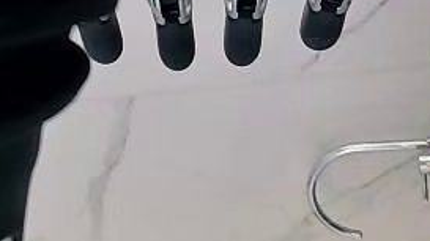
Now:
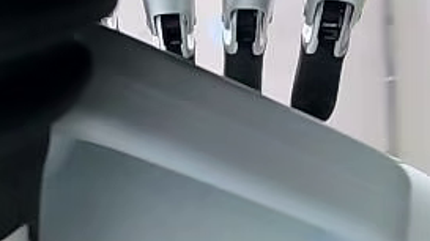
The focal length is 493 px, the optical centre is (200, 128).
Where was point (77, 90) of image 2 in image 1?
on the gripper
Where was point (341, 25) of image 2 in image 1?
on the gripper
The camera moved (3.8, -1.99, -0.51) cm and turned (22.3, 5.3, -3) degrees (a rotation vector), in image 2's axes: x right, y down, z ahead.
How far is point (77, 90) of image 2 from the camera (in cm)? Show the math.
Same point in image 1: it moves with the camera, so can't triangulate
Depth ≈ 6.5 cm
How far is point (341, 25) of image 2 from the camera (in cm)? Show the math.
Same point in image 1: it moves with the camera, so can't triangulate
Depth ≈ 15.4 cm
